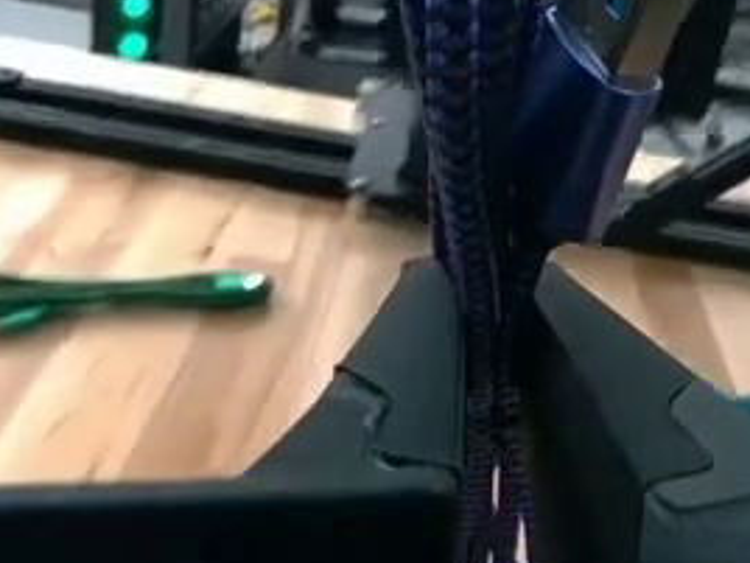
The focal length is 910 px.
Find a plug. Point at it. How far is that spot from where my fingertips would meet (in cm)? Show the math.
Where the fingertips would meet: pixel (512, 311), depth ~ 11.0 cm
Plug: pixel (611, 21), depth ~ 8.7 cm
Ahead = object depth - fingertip depth = 8.7 - 11.0 = -2.3 cm
Right of the fingertips ~ 0.7 cm
Down from the fingertips ~ -3.2 cm
Distance = sqrt(ahead**2 + right**2 + down**2) = sqrt((-2.3)**2 + 0.7**2 + (-3.2)**2) = 4.0 cm
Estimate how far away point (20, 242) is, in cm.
51.8
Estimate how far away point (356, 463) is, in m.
0.06
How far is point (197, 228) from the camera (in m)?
0.56
